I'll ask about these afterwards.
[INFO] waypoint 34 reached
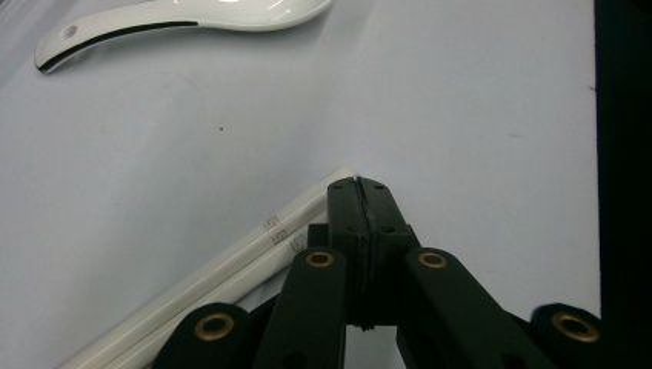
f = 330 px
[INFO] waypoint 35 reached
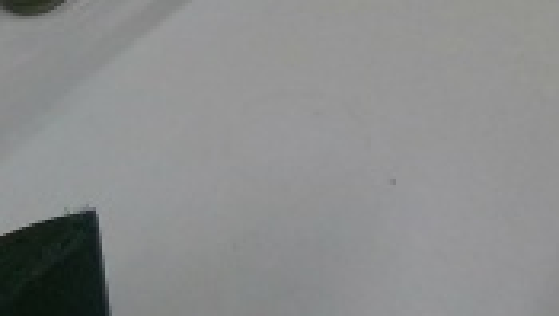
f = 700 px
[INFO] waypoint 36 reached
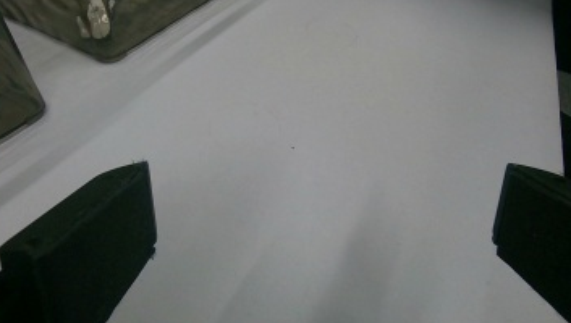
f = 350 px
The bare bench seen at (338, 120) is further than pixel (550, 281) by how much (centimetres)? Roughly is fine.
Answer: 13
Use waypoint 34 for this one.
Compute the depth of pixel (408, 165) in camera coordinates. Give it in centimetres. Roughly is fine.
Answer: 12
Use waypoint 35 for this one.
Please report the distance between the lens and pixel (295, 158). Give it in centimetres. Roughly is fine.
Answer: 19
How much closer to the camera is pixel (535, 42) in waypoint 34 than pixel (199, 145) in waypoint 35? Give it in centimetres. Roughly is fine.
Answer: 4
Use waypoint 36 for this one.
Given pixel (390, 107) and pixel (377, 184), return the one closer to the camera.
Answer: pixel (377, 184)
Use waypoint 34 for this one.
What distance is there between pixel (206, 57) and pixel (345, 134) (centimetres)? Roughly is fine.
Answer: 7
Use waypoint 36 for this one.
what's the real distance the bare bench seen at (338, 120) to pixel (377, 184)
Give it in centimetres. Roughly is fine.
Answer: 5
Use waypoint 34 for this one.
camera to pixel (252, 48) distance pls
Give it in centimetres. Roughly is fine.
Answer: 14
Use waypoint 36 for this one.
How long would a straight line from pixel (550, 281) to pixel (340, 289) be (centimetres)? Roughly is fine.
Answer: 8
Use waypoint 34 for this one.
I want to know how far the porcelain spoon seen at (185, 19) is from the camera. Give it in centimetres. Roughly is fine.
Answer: 14
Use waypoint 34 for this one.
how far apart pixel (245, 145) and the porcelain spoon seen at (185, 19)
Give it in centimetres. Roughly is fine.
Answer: 6
